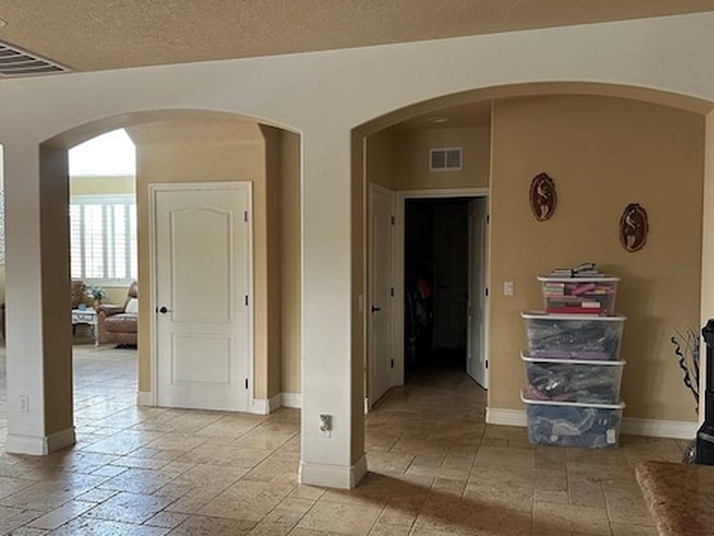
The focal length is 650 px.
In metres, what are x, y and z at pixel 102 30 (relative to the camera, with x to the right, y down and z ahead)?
(-1.39, -1.30, 3.52)

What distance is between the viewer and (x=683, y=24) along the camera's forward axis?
341cm

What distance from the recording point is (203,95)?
4.17 meters

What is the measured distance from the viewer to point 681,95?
136 inches

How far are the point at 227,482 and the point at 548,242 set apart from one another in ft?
10.3

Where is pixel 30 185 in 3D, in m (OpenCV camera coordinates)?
(-2.34, -0.59, 4.60)

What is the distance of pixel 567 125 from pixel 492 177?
708 millimetres

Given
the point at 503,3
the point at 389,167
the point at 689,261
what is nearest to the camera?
the point at 503,3

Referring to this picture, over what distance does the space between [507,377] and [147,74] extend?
12.0 feet

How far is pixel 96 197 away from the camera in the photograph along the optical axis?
37.3 ft

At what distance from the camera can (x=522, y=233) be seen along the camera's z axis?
5.43 meters

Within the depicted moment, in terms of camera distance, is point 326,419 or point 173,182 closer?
point 326,419

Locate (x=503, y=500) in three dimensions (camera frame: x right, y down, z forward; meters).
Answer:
(0.86, 1.37, 3.85)

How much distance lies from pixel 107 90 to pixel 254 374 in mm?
2770

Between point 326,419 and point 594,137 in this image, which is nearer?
point 326,419

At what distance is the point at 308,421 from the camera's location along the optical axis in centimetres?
410

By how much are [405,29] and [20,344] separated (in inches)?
137

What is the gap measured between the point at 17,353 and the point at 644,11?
15.0ft

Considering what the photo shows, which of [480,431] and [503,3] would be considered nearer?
[503,3]

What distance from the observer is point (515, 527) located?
11.4ft

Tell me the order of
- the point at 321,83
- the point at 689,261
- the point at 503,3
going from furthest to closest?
the point at 689,261 > the point at 321,83 > the point at 503,3

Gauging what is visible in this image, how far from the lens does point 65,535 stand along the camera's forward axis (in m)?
3.31

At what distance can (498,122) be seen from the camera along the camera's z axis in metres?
5.44
